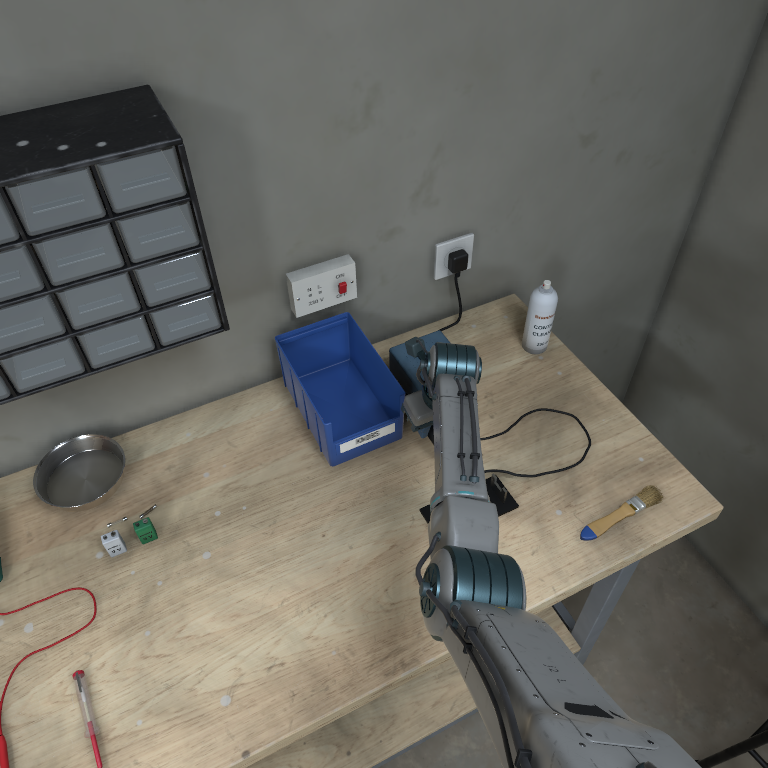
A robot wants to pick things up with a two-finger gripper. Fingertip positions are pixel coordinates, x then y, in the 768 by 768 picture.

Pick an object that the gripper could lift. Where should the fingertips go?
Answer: [[612, 505], [629, 525]]

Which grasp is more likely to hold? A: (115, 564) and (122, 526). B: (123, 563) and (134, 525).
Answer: A

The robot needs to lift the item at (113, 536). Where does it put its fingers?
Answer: [[99, 562], [127, 528]]

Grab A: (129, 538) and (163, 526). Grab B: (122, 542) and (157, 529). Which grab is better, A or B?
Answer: A

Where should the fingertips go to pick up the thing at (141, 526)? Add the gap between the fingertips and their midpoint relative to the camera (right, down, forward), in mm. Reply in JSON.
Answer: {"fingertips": [[134, 539], [159, 527]], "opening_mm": 40, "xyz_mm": [-380, 240, 1092]}

